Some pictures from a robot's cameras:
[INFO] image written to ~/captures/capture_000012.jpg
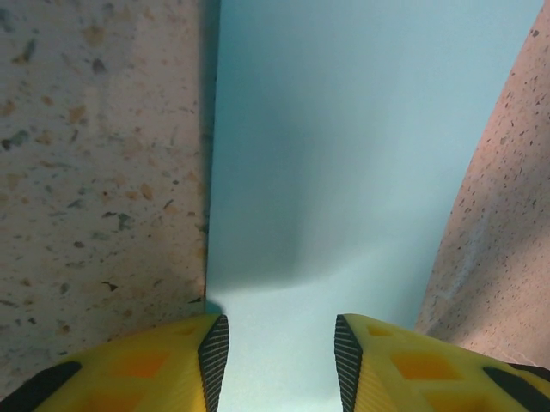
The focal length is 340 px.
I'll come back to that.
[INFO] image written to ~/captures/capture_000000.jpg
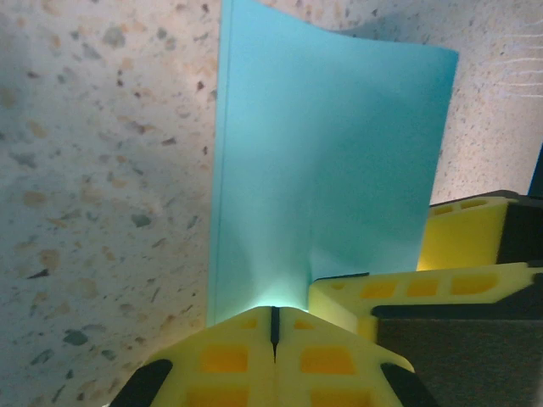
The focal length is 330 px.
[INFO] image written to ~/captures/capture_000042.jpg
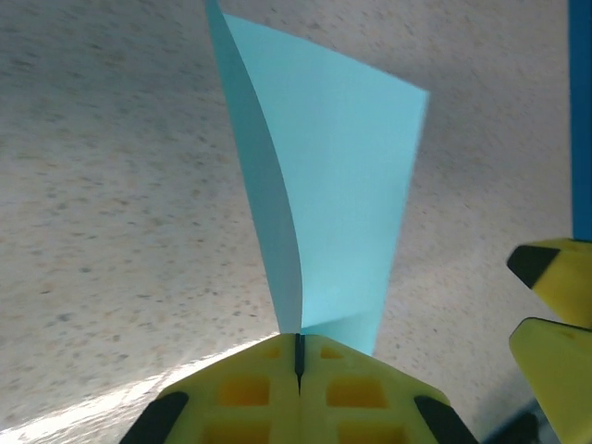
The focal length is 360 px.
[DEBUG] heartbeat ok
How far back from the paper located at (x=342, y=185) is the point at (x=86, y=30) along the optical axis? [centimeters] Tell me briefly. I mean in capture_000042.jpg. About 6.3 centimetres further away.
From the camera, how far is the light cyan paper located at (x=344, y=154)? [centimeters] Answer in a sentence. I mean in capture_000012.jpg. The camera is 9.2 centimetres from the light cyan paper located at (x=344, y=154).
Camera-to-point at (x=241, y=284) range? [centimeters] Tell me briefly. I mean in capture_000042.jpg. 23.8 centimetres.
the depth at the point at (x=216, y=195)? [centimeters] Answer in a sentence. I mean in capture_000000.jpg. That's 8.2 centimetres.
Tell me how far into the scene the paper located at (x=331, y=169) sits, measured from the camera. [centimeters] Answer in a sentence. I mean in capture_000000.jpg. The depth is 10.9 centimetres.
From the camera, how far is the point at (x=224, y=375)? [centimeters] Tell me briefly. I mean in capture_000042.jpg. About 6.9 centimetres from the camera.
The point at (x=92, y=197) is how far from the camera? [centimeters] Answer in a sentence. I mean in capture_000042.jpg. Its depth is about 19.1 centimetres.
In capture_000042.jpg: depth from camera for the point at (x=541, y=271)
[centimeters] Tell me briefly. Roughly 20.5 centimetres from the viewpoint.
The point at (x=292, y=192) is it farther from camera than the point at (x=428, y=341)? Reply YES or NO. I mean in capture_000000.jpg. YES.
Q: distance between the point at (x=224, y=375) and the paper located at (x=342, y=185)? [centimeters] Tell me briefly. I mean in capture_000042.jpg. Just about 7.4 centimetres.
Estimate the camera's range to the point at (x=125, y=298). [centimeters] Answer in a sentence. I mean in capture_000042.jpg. It's about 20.2 centimetres away.
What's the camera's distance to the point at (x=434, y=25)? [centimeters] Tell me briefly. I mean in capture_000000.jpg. 14.3 centimetres or so.
